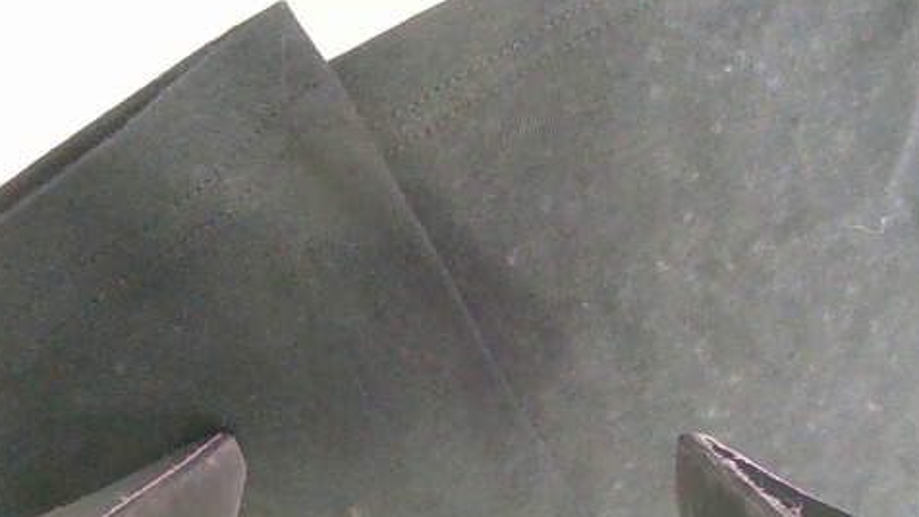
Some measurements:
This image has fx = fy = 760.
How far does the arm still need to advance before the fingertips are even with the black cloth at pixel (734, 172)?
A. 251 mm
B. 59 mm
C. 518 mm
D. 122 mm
B

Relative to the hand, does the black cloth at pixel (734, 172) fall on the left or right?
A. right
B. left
A

